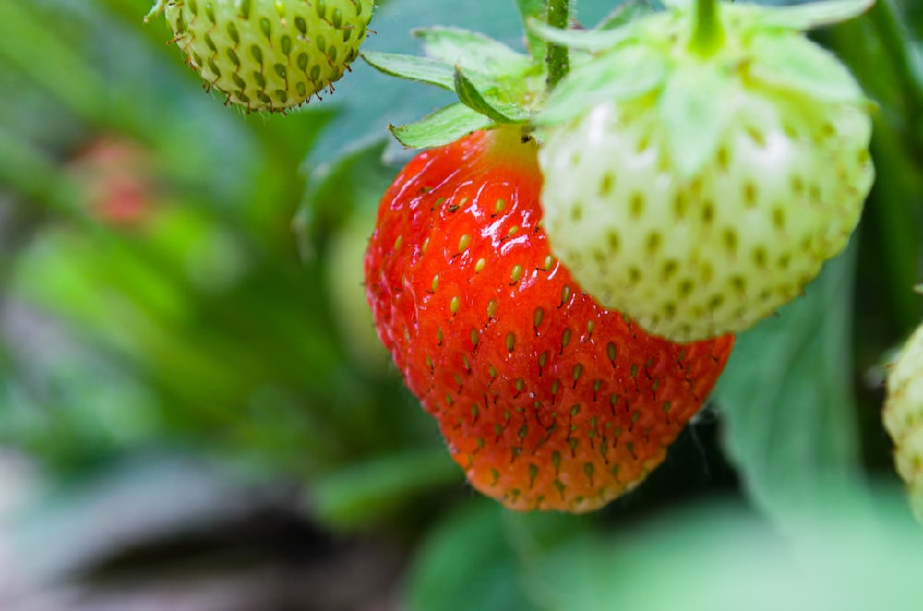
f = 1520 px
How long is the ripe red strawberry at (521, 336)? Round it. It measures roughly 0.03 m.
